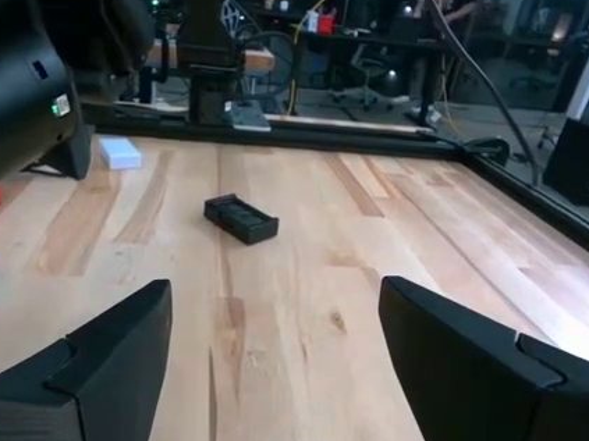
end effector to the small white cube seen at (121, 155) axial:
39.2 centimeters
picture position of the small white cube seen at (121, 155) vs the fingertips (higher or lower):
Higher
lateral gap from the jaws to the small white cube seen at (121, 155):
Left 14.5 centimeters
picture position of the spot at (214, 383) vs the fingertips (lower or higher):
Lower
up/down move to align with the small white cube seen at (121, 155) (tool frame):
Down 4.4 centimeters
